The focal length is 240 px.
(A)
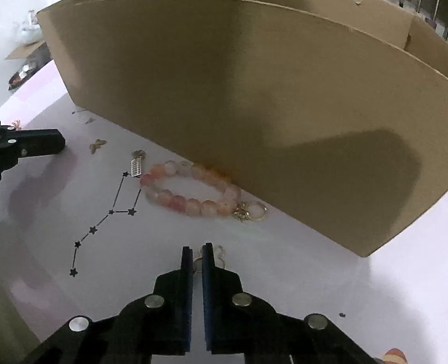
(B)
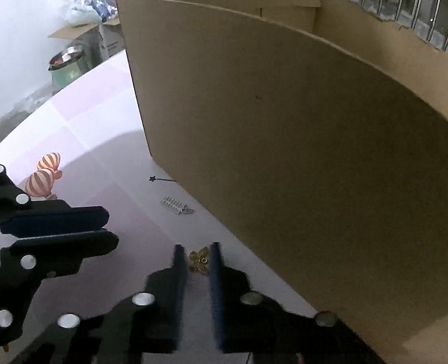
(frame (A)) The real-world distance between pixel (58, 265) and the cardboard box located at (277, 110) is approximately 156 millimetres.
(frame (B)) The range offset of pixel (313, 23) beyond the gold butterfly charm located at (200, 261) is 82 millimetres.
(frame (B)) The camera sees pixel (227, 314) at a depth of 70 millimetres.
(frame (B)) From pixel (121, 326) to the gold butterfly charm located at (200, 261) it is 73 millimetres.
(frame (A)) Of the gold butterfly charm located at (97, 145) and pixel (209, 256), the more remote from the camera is the gold butterfly charm located at (97, 145).
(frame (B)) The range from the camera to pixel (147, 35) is 84 millimetres.
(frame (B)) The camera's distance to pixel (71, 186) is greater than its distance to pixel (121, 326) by 95 millimetres.
